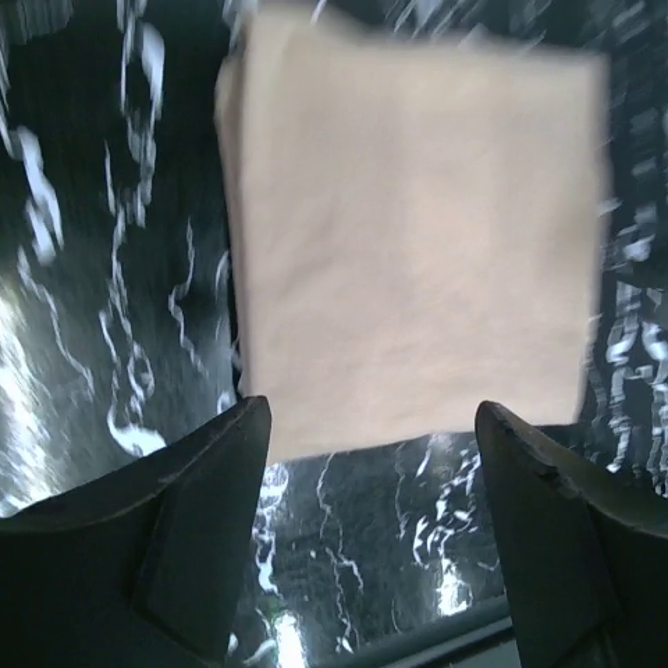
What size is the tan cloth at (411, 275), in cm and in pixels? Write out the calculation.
Physical size: about 21.7 cm
Opposite edges: (411, 45), (411, 436)
Size in the image = 436 - 45 = 391 px
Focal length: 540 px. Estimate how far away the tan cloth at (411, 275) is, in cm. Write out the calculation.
Distance from the camera = focal length * physical size / size in the image = 540 * 21.7 / 391 = 30.0 cm
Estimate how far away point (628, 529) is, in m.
0.061
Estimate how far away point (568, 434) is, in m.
0.417
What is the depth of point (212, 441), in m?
0.104
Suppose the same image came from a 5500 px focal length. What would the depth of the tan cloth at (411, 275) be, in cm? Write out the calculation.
Distance from the camera = focal length * physical size / size in the image = 5500 * 21.7 / 391 = 305.2 cm
